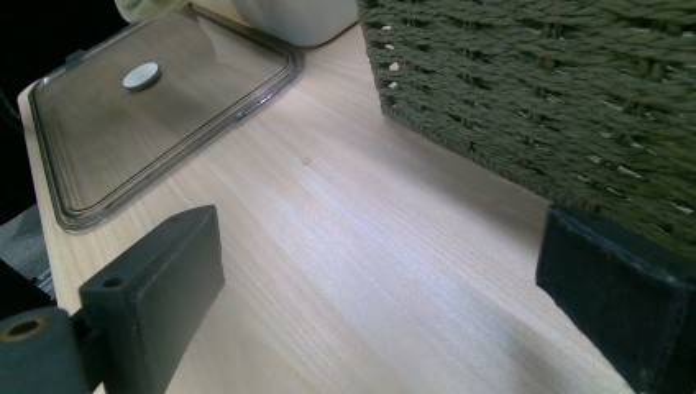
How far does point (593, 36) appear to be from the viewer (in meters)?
0.095

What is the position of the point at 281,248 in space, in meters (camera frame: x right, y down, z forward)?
(-0.031, 0.025, 0.171)

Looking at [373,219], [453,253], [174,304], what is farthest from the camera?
[373,219]

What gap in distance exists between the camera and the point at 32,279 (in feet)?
3.928

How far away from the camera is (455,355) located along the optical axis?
12.2 cm

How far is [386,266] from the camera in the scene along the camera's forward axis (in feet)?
0.492

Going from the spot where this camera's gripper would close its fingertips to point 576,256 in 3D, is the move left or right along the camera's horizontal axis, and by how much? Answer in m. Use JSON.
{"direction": "right", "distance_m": 0.044}

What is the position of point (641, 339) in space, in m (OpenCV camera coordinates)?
(0.055, 0.027, 0.066)

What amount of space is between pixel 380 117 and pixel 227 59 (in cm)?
17.4

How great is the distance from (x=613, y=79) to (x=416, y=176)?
8.9 cm

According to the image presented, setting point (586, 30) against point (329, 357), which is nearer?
point (586, 30)

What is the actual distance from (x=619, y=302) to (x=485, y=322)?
2.40 inches

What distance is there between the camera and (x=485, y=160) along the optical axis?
160mm

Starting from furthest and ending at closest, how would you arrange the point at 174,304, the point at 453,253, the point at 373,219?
the point at 373,219 > the point at 453,253 > the point at 174,304

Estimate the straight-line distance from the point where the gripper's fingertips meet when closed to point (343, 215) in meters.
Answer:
0.060

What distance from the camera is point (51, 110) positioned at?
347 mm

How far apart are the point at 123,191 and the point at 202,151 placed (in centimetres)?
5.4

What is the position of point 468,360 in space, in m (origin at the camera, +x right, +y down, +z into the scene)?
(0.042, 0.056, 0.120)

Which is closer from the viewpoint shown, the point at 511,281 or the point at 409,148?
the point at 511,281

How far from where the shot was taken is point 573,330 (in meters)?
0.117

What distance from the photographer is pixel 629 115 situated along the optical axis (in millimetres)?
101

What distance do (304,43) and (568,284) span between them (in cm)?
25.0

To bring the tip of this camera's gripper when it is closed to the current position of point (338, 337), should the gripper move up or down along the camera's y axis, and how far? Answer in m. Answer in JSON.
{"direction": "down", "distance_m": 0.046}

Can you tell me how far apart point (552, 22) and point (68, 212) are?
27.8cm

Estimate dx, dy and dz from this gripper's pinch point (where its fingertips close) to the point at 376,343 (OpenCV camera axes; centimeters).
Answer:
(0.2, 4.6, 2.0)

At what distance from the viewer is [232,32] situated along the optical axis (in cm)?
33.8

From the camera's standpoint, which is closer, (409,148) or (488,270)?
(488,270)
